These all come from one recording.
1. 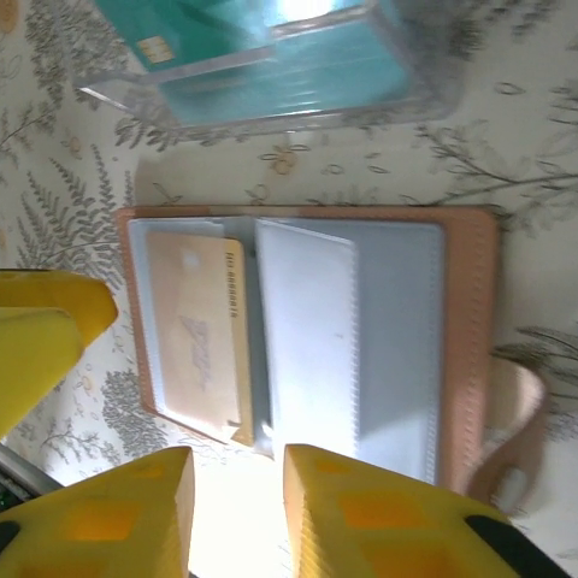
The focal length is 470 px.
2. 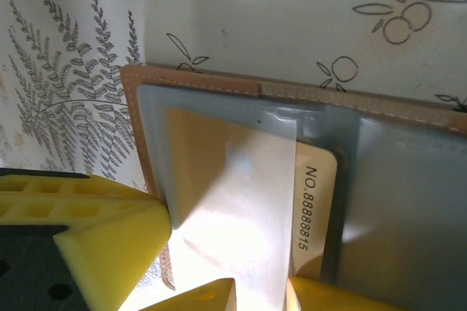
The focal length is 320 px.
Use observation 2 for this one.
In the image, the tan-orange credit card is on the right.
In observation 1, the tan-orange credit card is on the left.
